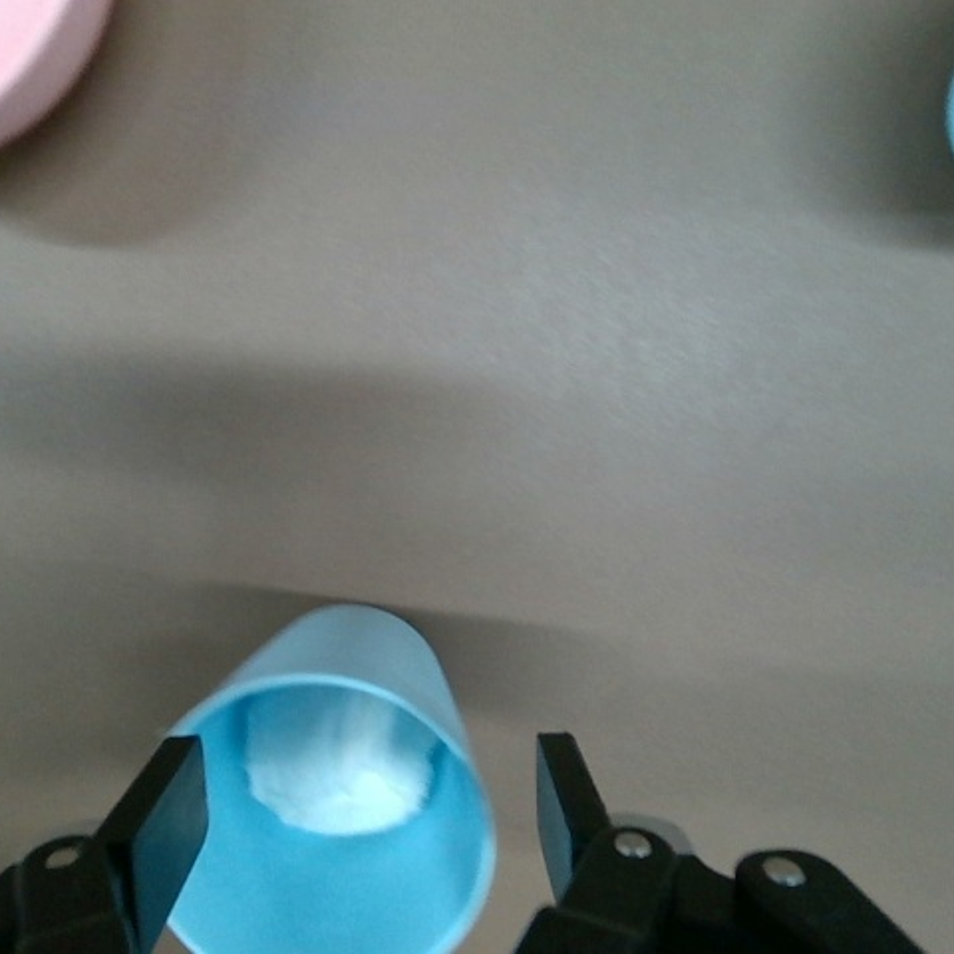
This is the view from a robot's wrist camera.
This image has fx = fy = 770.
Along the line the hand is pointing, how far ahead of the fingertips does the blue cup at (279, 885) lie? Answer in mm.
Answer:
21
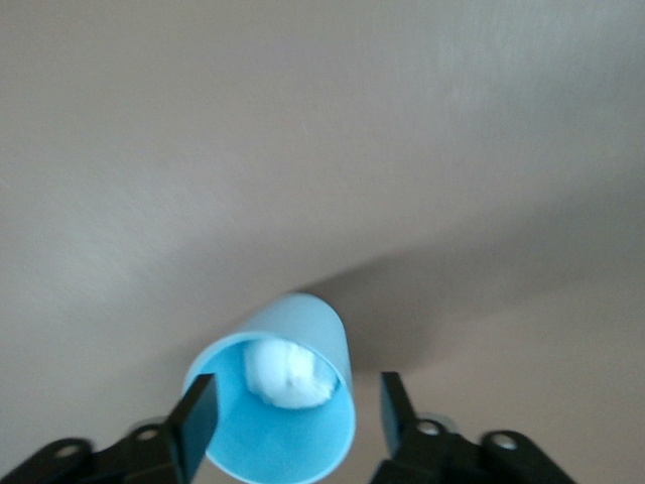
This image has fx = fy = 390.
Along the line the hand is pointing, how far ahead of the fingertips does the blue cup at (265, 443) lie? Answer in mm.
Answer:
25
